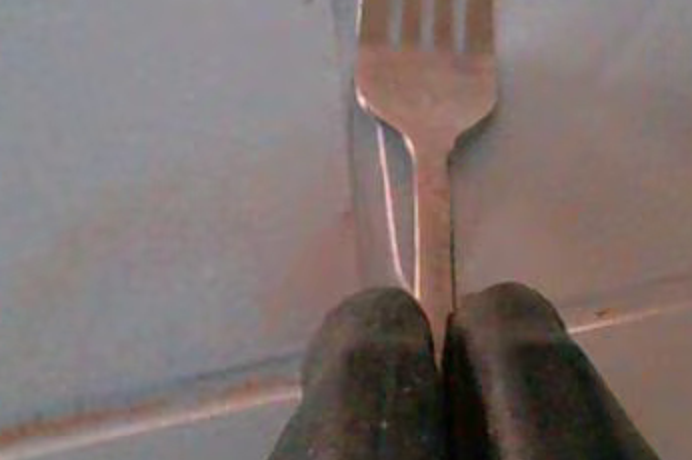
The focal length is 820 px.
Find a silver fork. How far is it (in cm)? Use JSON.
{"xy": [423, 85], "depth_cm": 13.1}
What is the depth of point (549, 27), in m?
0.142
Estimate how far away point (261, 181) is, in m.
0.124
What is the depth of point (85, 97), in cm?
13.0
